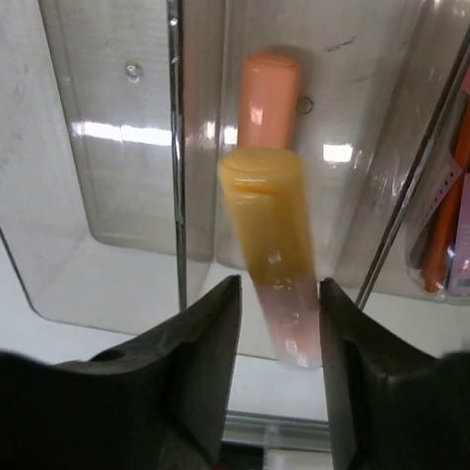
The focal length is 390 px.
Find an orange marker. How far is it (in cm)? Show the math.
Position in the image: (270, 77)
Opposite edges: (239, 99), (295, 103)
Span in pixels = sqrt((295 - 239)**2 + (103 - 99)**2) = 56 px
Actual span ~ 2.3 cm
Depth = focal length * actual span / span in pixels = 390 * 2.3 / 56 = 16.0 cm
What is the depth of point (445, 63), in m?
0.161
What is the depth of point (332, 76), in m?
0.169
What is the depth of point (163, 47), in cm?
16.6
